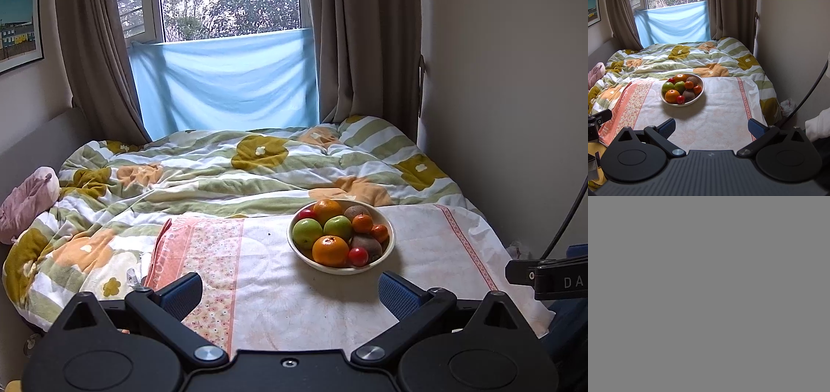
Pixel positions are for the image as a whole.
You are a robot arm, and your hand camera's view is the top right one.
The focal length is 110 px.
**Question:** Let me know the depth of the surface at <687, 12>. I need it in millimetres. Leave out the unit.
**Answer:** 1242

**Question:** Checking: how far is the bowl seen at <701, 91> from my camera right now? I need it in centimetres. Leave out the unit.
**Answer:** 45.4

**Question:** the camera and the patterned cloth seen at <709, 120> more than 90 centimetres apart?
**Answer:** nope

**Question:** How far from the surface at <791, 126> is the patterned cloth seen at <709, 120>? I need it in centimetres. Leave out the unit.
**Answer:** 78.8

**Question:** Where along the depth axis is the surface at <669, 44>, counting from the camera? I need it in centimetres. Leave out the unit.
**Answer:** 120.5

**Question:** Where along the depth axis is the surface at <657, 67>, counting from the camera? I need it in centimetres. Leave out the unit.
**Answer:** 98.6

